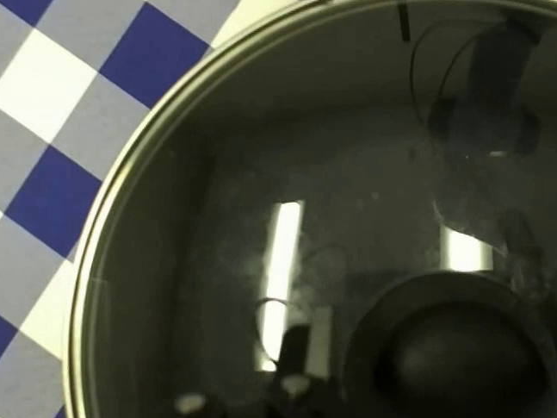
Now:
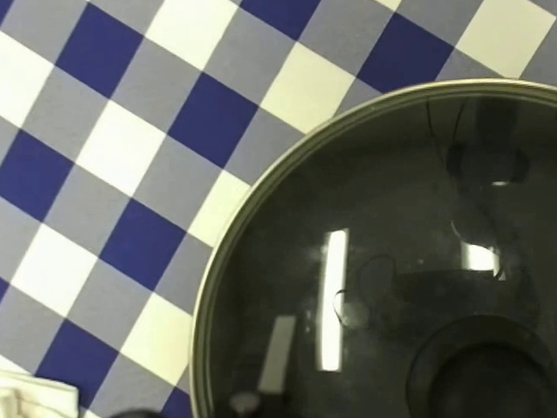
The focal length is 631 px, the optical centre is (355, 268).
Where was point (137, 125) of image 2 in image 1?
[64, 60]
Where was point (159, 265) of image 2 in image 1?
[75, 226]
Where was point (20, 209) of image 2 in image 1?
out of view
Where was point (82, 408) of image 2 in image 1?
out of view
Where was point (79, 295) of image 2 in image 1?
out of view
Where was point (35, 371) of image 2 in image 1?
out of view
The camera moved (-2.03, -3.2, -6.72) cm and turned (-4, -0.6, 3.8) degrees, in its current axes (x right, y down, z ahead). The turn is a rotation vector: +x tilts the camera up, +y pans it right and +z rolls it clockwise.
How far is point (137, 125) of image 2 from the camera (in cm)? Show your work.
Match in image 1: (64, 60)
Lens distortion: small
With the camera's turn undone = (64, 60) rotated by (4, 0.6, -3.8) degrees = (50, 31)
Disparity in y = 31 - 125 = -94 px
Pixels from centre = 31 - 268 = -237 px
Depth = (focal length × move down - pixels from centre × move ahead) / disparity = (631 × (-3.2) - (-237) × (-6.72)) / (-94) = (-2019.2 - 1592.64) / (-94) = -3611.84 / (-94) = 38.4 cm
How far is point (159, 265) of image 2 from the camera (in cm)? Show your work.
Match in image 1: (75, 226)
Lens distortion: small
With the camera's turn undone = (75, 226) rotated by (4, 0.6, -3.8) degrees = (78, 200)
Disparity in x = 78 - 159 = -81 px
Pixels from centre = 78 - 355 = -277 px
Depth = (focal length × move right - pixels from centre × move ahead) / disparity = (631 × (-2.03) - (-277) × (-6.72)) / (-81) = (-1280.93 - 1861.44) / (-81) = -3142.37 / (-81) = 38.8 cm
